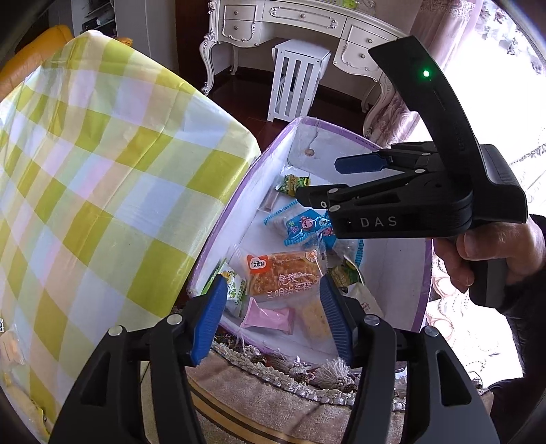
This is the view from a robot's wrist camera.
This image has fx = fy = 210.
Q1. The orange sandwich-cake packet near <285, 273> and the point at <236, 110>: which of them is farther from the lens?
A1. I think the point at <236, 110>.

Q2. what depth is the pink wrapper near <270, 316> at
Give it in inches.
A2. 9.3 in.

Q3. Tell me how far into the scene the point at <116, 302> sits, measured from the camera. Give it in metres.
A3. About 0.128 m from the camera.

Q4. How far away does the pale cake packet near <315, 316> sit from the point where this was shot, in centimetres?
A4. It's about 26.1 cm away.

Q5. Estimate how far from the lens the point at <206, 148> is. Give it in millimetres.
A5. Looks like 208 mm.

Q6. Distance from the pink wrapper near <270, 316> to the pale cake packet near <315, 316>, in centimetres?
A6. It comes to 6.7 cm.

